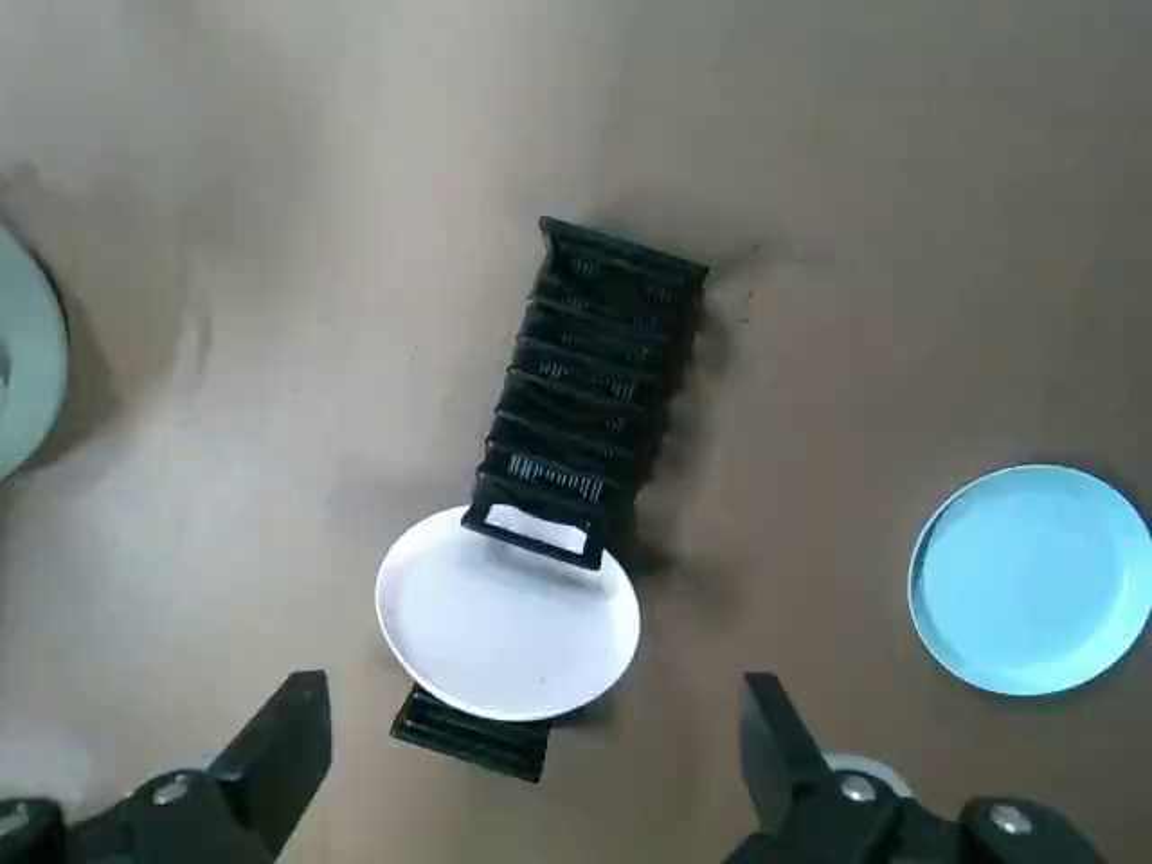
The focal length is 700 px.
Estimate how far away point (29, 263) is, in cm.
54.6
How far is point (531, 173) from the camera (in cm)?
53.9
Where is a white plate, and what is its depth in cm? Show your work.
Location: (508, 614)
Endpoints: (377, 612), (639, 612)
Size in pixels = 639 - 377 = 262 px
Real size ≈ 18.4 cm
Distance = focal length · real size / size in pixels = 700 · 18.4 / 262 = 49.2 cm
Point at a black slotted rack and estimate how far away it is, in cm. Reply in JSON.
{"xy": [594, 360], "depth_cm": 51.4}
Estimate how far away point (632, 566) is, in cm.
57.1
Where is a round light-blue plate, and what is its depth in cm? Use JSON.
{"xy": [1030, 576], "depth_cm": 54.9}
